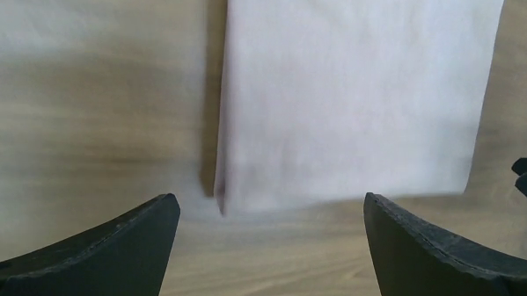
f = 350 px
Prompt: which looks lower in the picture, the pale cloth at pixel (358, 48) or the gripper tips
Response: the gripper tips

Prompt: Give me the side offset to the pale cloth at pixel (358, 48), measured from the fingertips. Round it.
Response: 6 centimetres to the right

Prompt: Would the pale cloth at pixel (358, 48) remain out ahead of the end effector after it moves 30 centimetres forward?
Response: nope

